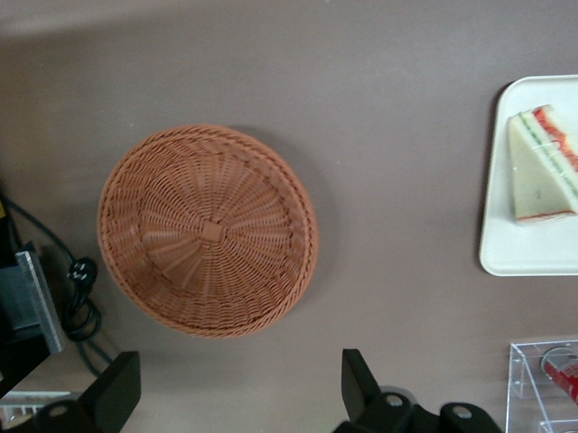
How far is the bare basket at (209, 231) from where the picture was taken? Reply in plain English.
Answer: 0.494 m.
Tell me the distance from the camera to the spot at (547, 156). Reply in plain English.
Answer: The camera is 0.404 m from the spot at (547, 156).
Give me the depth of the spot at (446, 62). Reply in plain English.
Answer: Roughly 0.433 m.
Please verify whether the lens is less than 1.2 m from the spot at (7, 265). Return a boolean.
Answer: True
